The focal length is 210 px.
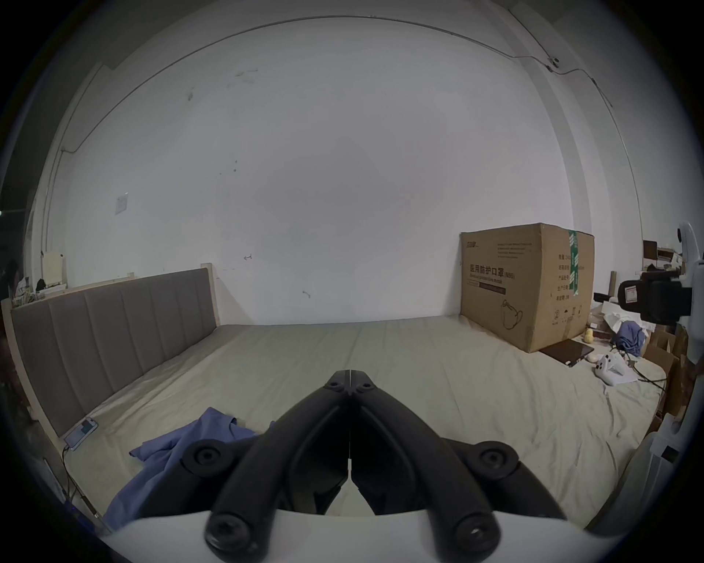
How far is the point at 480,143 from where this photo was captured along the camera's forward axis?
3.366ft

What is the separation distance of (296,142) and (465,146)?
106.5 centimetres

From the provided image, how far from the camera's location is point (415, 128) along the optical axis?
1.01 meters

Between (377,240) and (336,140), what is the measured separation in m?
0.64

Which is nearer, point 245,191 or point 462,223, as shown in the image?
point 245,191

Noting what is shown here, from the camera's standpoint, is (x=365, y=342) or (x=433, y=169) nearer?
(x=365, y=342)

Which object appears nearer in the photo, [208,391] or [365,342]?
[208,391]

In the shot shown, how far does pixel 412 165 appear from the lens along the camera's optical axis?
1.05 m

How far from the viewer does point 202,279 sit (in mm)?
963

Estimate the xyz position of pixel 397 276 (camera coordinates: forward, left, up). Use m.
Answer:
(1.144, -0.252, 0.031)

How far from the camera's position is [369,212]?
108.7 centimetres

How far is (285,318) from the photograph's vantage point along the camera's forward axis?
1143 mm

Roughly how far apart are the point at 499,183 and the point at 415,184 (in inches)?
25.31

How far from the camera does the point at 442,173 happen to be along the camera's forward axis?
41.88 inches

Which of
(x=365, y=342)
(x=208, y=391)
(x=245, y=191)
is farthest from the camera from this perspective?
(x=245, y=191)

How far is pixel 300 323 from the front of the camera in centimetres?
116.1

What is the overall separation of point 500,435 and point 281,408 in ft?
1.69

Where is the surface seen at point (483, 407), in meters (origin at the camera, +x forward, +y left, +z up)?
(0.388, -0.323, -0.308)

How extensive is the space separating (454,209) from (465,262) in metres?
0.32

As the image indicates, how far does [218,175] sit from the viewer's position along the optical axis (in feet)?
3.29

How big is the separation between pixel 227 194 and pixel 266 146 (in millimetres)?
369

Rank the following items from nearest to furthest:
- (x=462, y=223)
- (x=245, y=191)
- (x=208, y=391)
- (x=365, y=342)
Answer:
(x=208, y=391)
(x=365, y=342)
(x=245, y=191)
(x=462, y=223)

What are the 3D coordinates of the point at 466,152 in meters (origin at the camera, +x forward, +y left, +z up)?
(1.040, -0.731, 0.838)
